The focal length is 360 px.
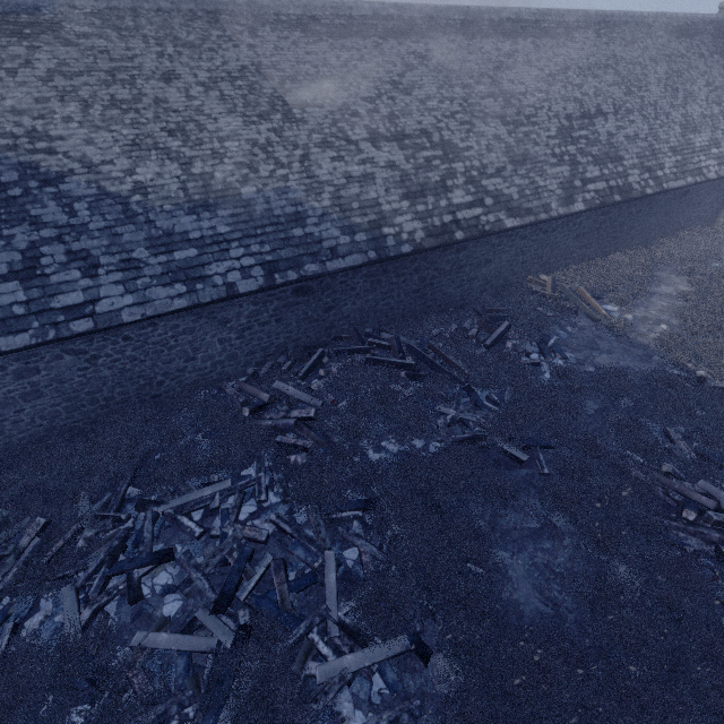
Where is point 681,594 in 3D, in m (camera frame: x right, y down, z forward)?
(5.17, 3.76, 5.85)

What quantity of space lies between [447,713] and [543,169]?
15.8 m

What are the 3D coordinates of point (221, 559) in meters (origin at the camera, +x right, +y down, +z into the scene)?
(-2.60, 3.64, 6.68)

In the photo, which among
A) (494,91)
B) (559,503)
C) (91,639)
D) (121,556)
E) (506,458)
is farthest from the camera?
(494,91)

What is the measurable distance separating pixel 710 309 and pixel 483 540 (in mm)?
12365

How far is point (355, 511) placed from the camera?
24.1ft

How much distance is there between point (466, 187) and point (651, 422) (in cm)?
881

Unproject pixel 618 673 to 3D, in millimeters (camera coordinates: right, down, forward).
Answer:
(3699, 4500, 5227)

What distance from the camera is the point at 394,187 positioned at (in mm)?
11281

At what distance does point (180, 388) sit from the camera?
33.1 feet

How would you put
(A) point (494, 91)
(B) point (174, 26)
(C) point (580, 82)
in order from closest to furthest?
(B) point (174, 26), (A) point (494, 91), (C) point (580, 82)

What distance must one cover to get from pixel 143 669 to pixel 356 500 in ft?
13.6

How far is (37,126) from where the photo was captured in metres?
8.56

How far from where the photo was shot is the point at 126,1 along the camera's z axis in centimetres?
998

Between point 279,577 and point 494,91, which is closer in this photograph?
point 279,577

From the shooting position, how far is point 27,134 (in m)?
8.46

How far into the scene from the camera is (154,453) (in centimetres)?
859

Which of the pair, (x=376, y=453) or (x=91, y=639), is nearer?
(x=91, y=639)

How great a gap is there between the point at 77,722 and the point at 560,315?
15023 mm

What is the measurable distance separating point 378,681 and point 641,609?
4273 millimetres

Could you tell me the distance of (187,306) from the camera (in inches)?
345

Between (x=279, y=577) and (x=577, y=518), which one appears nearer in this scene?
(x=279, y=577)

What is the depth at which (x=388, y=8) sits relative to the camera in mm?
12906
